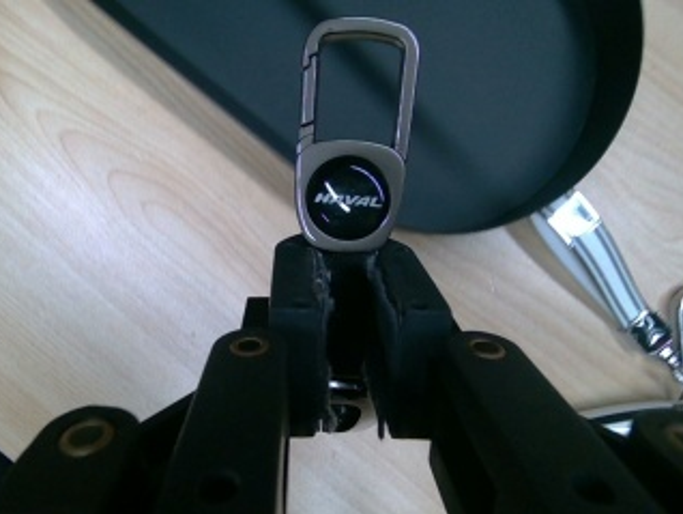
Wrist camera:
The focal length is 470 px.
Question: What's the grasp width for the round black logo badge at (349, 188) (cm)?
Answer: ~1.6 centimetres

